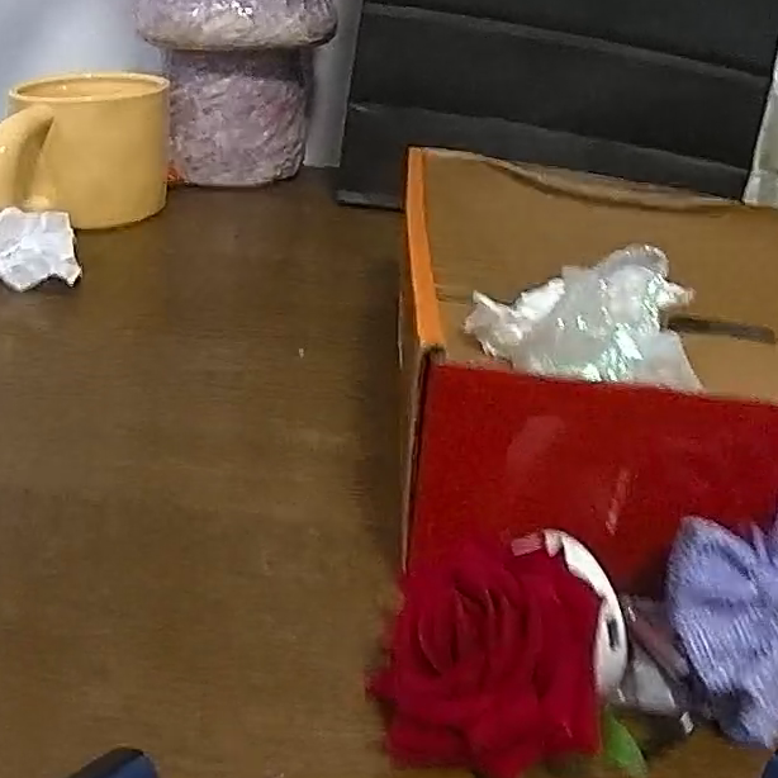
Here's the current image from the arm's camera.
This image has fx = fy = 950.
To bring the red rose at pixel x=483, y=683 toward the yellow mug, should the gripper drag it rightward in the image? No.
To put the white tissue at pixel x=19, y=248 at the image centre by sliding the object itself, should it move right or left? Right.
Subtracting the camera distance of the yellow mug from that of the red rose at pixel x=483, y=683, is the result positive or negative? Negative.
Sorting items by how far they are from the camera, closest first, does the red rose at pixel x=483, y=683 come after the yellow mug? No.
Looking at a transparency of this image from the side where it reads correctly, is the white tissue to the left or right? Left.
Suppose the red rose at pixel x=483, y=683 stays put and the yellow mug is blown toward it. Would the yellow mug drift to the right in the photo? Yes.
